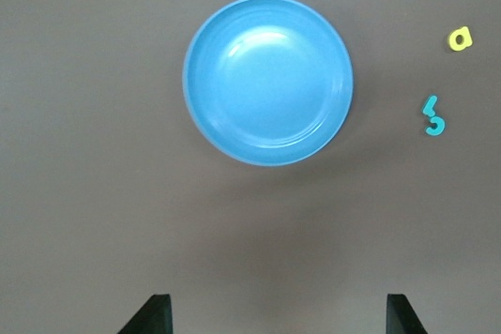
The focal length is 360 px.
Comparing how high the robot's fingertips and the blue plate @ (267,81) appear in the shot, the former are lower.
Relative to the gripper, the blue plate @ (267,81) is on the left.
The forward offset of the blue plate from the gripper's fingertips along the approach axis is 291 mm.
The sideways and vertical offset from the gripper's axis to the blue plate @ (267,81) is 33 mm left and 139 mm up.
